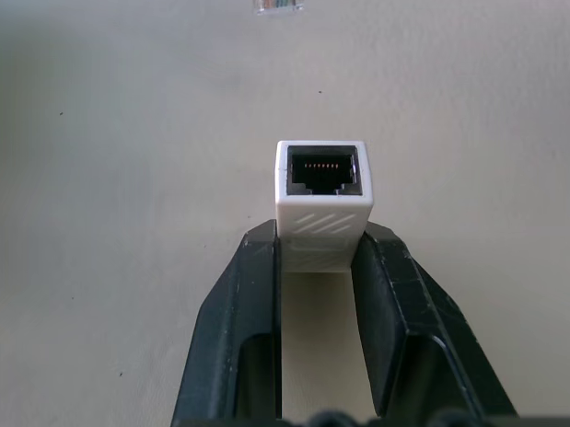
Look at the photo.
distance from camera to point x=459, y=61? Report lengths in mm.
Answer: 148
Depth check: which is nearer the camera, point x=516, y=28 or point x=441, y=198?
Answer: point x=441, y=198
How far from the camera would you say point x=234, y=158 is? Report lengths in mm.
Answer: 121
